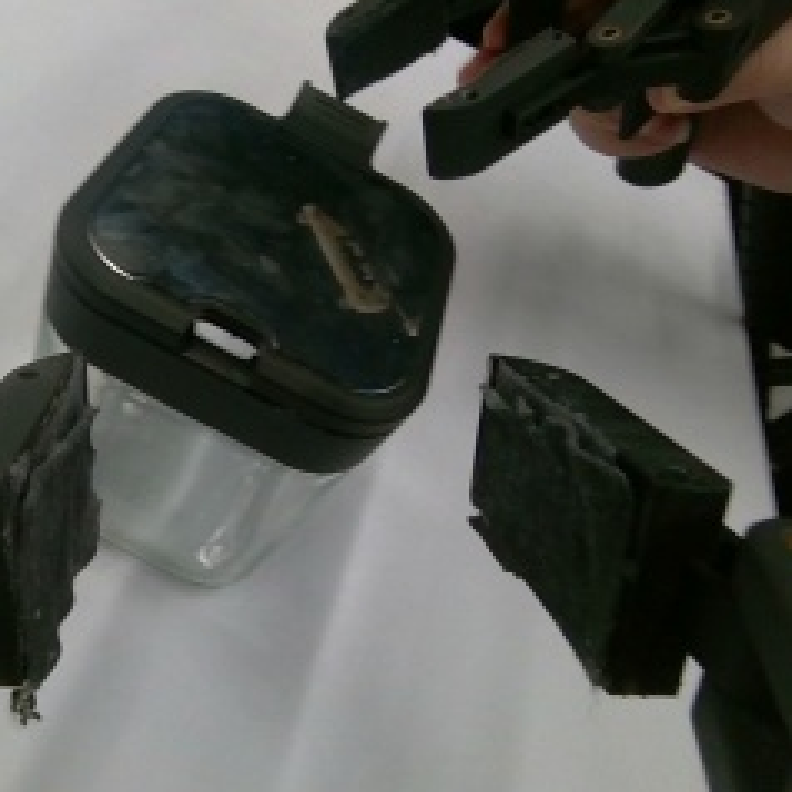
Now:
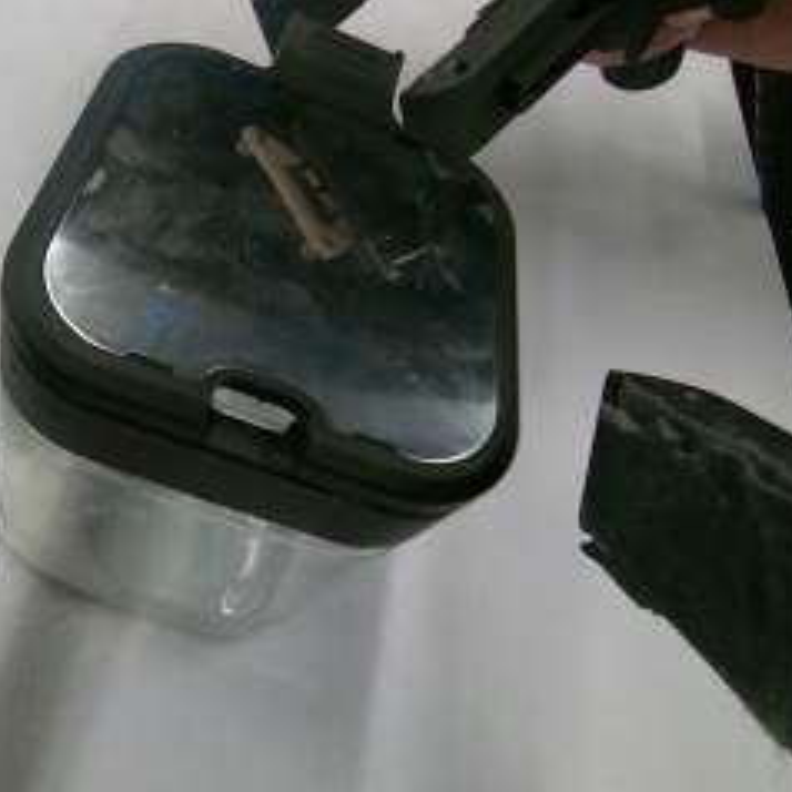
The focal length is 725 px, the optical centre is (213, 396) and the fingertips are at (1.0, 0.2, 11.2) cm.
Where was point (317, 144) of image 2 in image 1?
[306, 175]
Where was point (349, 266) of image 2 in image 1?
[314, 255]
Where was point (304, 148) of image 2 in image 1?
[295, 175]
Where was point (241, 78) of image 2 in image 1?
[255, 122]
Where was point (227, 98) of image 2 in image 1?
[243, 133]
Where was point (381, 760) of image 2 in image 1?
[314, 717]
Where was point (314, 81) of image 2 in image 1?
[313, 132]
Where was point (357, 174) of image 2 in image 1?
[334, 199]
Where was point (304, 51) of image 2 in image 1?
[310, 112]
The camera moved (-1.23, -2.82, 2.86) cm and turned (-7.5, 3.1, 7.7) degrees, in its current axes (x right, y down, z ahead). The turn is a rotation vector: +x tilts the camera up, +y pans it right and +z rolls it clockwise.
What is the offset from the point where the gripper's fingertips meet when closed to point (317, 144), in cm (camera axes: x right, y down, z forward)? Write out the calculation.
Match in image 1: (306, 175)
Lens distortion: small
With the camera's turn undone = (306, 175) rotated by (7.5, -3.1, -7.7) degrees = (232, 59)
Parallax in x = 232 − 317 = -85 px
Pixels from centre = 232 − 213 = 19 px
Depth = (focal length × move right − pixels from centre × move ahead) ÷ parallax = (725 × (-1.23) − 19 × 2.86) ÷ (-85) = (-891.75 − 54.34) ÷ (-85) = -946.09 ÷ (-85) = 11.1 cm
Right of the camera = (x − centre x) × depth ÷ focal length = (317 − 213) × 11.1 ÷ 725 = 1.6 cm
Down from the camera = (y − centre y) × depth ÷ focal length = (144 − 396) × 11.1 ÷ 725 = -3.9 cm
From the fingertips = (right, down, depth) − fingertips = (1.6, -3.9, 11.1) − (1.0, 0.2, 11.2) = (0.6, -4.1, -0.1) cm
Between the fingers? no
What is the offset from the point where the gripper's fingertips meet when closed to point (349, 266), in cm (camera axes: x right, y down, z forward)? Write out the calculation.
Match in image 1: (314, 255)
Lens distortion: small
With the camera's turn undone = (314, 255) rotated by (7.5, -3.1, -7.7) degrees = (250, 144)
Parallax in y = 144 − 266 = -122 px
Pixels from centre = 144 − 396 = -252 px
Depth = (focal length × move down − pixels from centre × move ahead) ÷ parallax = (725 × (-2.82) − (-252) × 2.86) ÷ (-122) = (-2044.5 − (-720.72)) ÷ (-122) = -1323.78 ÷ (-122) = 10.9 cm
Right of the camera = (x − centre x) × depth ÷ focal length = (349 − 213) × 10.9 ÷ 725 = 2.0 cm
Down from the camera = (y − centre y) × depth ÷ focal length = (266 − 396) × 10.9 ÷ 725 = -2.0 cm
From the fingertips = (right, down, depth) − fingertips = (2.0, -2.0, 10.9) − (1.0, 0.2, 11.2) = (1.0, -2.2, -0.3) cm
Between the fingers? no
